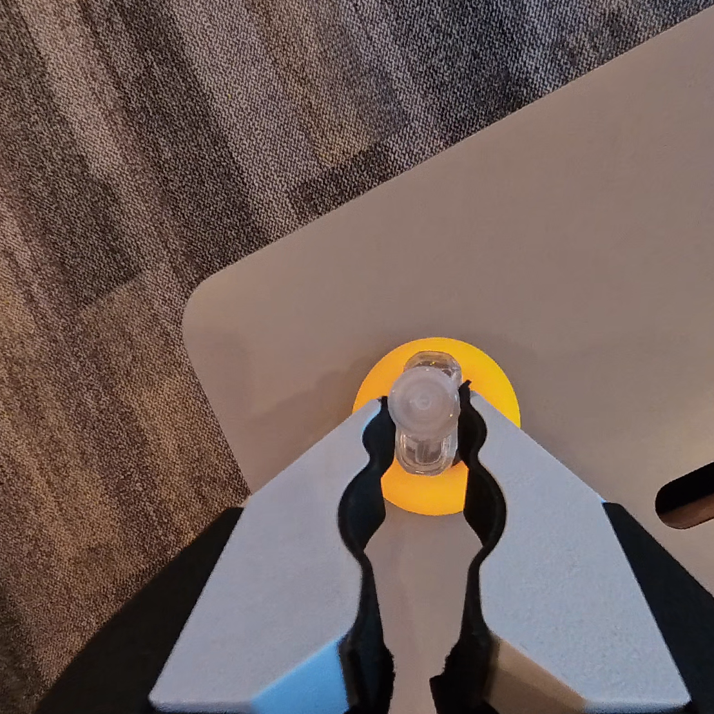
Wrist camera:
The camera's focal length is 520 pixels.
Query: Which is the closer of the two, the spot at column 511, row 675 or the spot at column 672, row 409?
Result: The spot at column 511, row 675.
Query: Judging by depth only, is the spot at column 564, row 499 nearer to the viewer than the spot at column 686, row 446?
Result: Yes.
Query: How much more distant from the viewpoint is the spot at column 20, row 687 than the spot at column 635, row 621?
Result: Approximately 1.005 meters.
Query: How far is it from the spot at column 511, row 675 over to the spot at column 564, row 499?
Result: Approximately 0.037 meters.
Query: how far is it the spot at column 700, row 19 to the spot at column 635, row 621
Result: Approximately 0.235 meters.
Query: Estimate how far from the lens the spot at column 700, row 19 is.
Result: Approximately 0.206 meters.
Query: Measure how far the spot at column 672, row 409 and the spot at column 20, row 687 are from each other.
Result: Approximately 1.365 meters.
